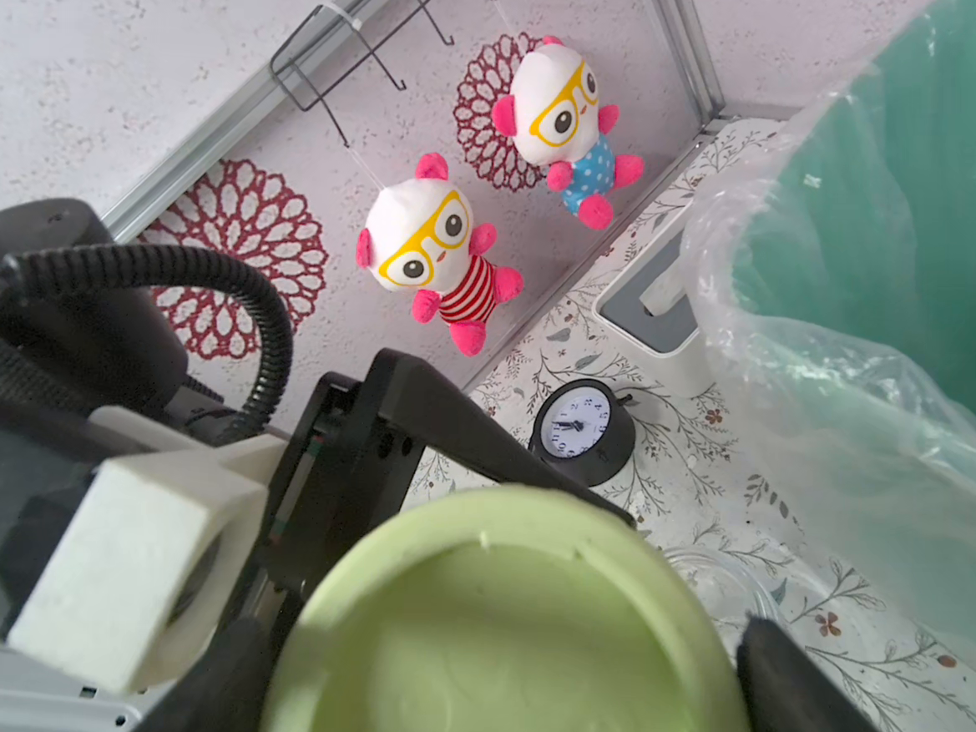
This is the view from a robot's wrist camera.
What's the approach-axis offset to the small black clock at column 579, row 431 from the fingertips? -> Approx. 35.9 centimetres.
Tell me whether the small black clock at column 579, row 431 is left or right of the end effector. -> Right.
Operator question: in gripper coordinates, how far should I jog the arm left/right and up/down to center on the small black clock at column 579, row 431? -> 6.5 centimetres to the right; 21.1 centimetres down.
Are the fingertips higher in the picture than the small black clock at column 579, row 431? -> No.
